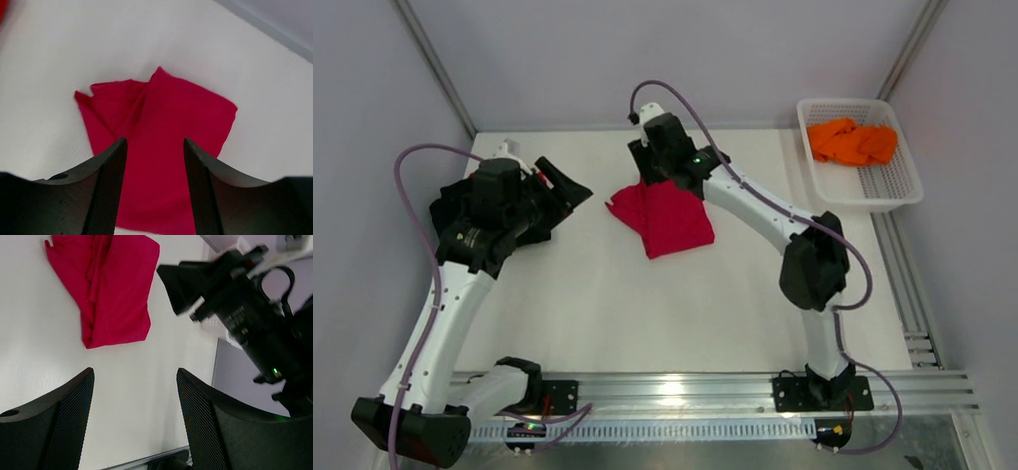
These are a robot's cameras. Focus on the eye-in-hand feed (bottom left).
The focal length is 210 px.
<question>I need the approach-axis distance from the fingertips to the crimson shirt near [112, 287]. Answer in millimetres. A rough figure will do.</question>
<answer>294 mm</answer>
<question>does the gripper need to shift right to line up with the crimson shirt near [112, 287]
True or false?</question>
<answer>False</answer>
